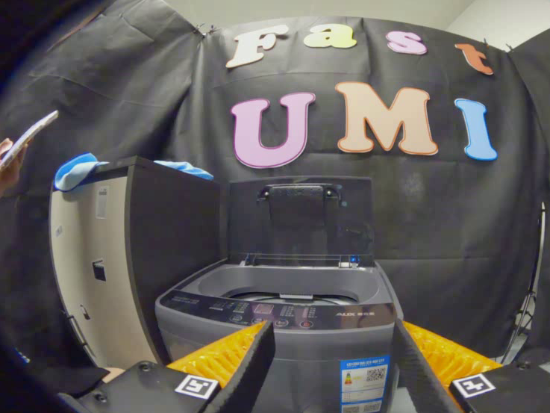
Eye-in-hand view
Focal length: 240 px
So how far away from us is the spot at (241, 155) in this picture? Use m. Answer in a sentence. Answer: The distance from the camera to the spot at (241, 155) is 0.850 metres.
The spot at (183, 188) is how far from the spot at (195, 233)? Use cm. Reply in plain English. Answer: Straight-line distance, the spot at (195, 233) to the spot at (183, 188): 13.0 centimetres.
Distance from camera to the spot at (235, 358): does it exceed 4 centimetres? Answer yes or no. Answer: Yes
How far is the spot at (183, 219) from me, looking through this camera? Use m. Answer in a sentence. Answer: From where the picture was taken, the spot at (183, 219) is about 0.534 metres away.
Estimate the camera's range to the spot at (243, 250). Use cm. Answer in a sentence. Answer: The z-distance from the camera to the spot at (243, 250) is 68.7 centimetres.
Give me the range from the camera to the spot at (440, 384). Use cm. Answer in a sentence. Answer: The spot at (440, 384) appears at a camera distance of 5.1 centimetres.
